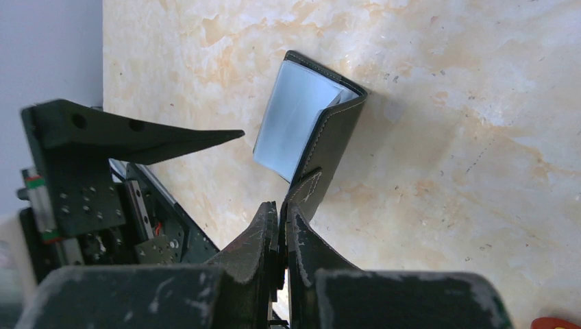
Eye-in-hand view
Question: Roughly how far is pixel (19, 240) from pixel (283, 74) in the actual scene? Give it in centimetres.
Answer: 19.1 centimetres

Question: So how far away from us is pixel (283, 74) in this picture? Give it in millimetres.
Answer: 240 millimetres

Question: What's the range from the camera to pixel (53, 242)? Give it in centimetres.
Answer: 12.8 centimetres

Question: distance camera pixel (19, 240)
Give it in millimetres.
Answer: 122 millimetres

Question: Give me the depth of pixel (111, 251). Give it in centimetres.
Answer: 16.7 centimetres

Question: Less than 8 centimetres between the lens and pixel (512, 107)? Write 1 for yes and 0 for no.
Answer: 0

